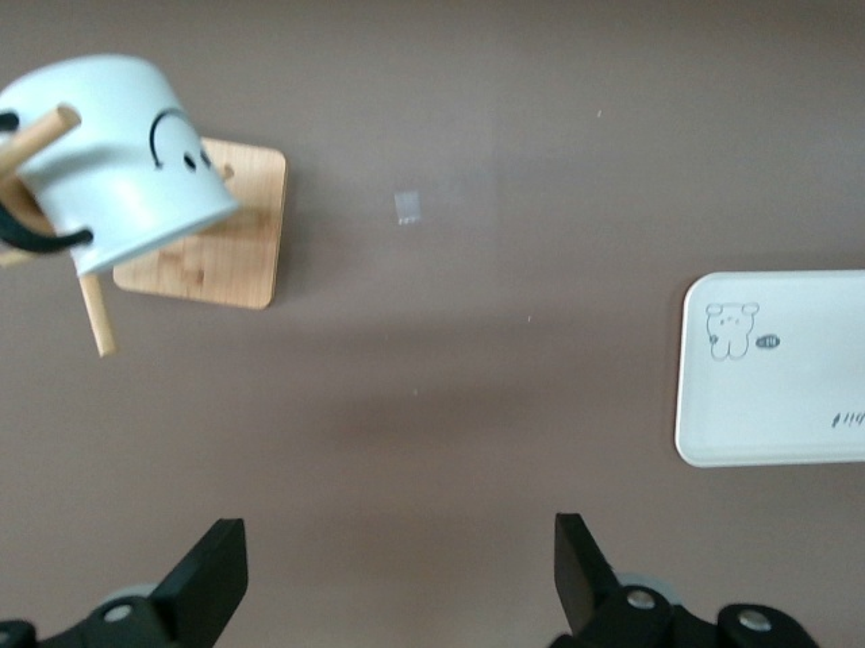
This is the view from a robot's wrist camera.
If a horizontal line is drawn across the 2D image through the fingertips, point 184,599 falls below it.
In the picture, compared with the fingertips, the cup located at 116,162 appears higher.
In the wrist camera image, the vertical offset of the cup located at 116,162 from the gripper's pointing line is 14 cm up.
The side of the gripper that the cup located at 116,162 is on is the left.
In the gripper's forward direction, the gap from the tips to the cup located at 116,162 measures 10 cm.
